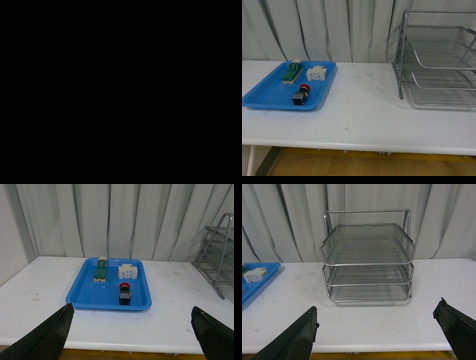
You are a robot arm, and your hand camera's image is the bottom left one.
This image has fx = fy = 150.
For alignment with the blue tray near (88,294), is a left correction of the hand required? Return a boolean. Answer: True
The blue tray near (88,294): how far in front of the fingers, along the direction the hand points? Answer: 33.4 cm.
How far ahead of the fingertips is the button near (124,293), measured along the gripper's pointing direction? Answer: 30.2 cm.
